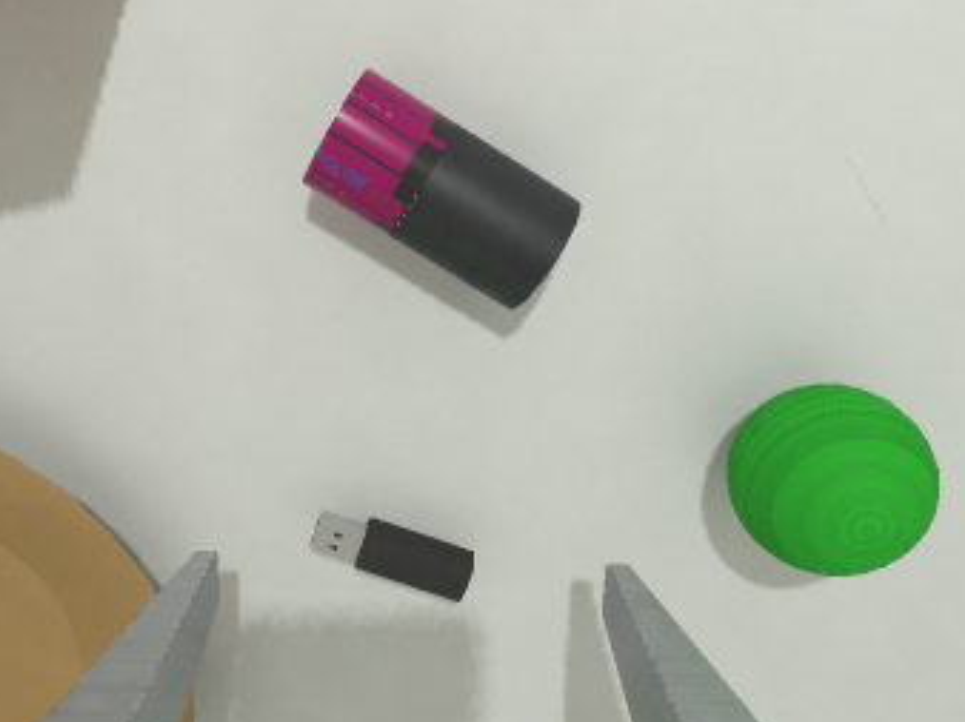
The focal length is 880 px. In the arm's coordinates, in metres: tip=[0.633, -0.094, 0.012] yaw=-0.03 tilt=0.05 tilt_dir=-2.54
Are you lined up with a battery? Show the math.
Battery: at (441, 192)
Where the gripper would land: (419, 487)
Offset right in the image: about 0.003 m
Offset up in the image: about 0.077 m
Image right, in the arm's axes = (cos(yaw), sin(yaw)) = (cos(-0.03), sin(-0.03)) = (1.000, -0.030)
Image up, in the arm's axes = (-sin(yaw), cos(yaw)) = (0.030, 1.000)
Move = offset right * image right + offset up * image up = 0.003 * (1.000, -0.030) + 0.077 * (0.030, 1.000) = (0.005, 0.077) m
New position = tip + move = (0.633, -0.094) + (0.005, 0.077) = (0.638, -0.017) m
Distance to move = sqrt(0.005^2 + 0.077^2) = 0.077 m
Lined up (within 0.02 m)? 0.077 >= 0.02, so no
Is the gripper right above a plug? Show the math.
Plug: at (395, 555)
Where the gripper would land: (419, 487)
Offset right in the image: about -0.005 m
Offset up in the image: about -0.013 m
Image right, in the arm's axes = (cos(yaw), sin(yaw)) = (cos(-0.03), sin(-0.03)) = (1.000, -0.030)
Image up, in the arm's axes = (-sin(yaw), cos(yaw)) = (0.030, 1.000)
Move = offset right * image right + offset up * image up = -0.005 * (1.000, -0.030) + (-0.013) * (0.030, 1.000) = (-0.005, -0.013) m
New position = tip + move = (0.633, -0.094) + (-0.005, -0.013) = (0.628, -0.107) m
Distance to move = sqrt((-0.005)^2 + (-0.013)^2) = 0.014 m
Lined up (within 0.02 m)? 0.014 < 0.02, so yes
